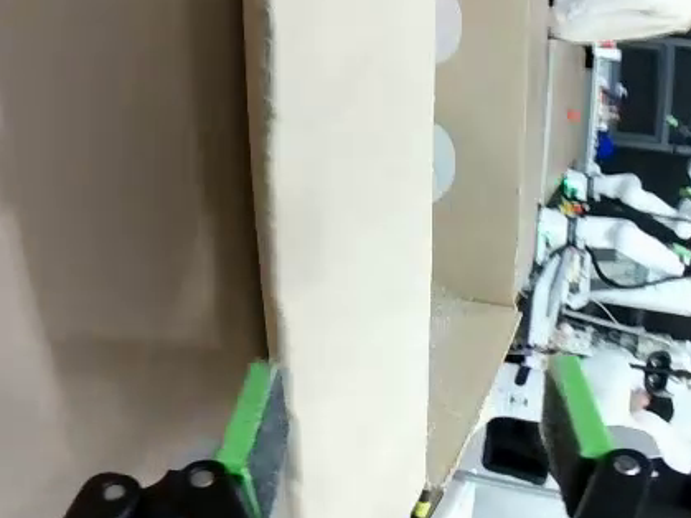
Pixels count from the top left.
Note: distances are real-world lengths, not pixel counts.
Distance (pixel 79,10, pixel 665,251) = 2.29 m
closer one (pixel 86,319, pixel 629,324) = pixel 86,319
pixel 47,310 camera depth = 0.20 m
